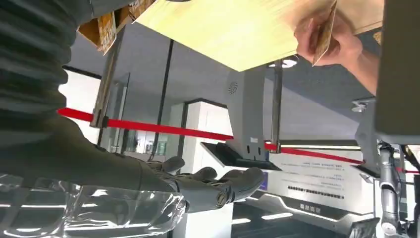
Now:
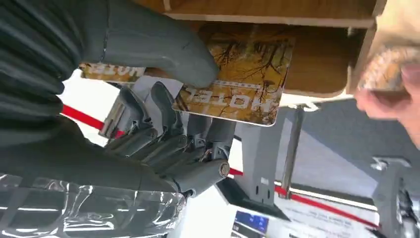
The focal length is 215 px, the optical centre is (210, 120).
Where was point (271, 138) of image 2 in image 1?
[253, 100]
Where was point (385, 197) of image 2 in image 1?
[366, 136]
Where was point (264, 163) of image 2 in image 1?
[251, 124]
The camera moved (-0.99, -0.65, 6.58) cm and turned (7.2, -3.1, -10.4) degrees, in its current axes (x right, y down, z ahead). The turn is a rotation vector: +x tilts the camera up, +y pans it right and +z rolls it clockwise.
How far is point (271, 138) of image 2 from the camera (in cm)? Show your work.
Match in image 1: (253, 100)
Lens distortion: small
Without the rotation = (253, 100) rotated by (-7.2, 3.1, 10.4) degrees = (266, 136)
Parallax in x = 266 − 271 = -5 px, too small to triangulate
Depth ≈ 135.3 cm
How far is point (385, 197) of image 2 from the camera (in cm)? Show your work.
Match in image 1: (366, 136)
Lens distortion: small
Without the rotation = (366, 136) rotated by (-7.2, 3.1, 10.4) degrees = (381, 196)
Parallax in x = 381 − 385 = -4 px, too small to triangulate
Depth ≈ 261.5 cm
